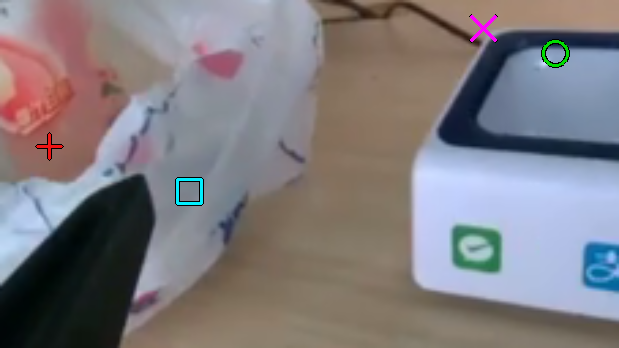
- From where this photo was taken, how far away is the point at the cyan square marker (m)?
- Around 0.279 metres
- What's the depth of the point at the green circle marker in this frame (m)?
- Around 0.301 metres
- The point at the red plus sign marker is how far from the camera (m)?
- Around 0.384 metres
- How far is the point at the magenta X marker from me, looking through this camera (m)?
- Around 0.541 metres
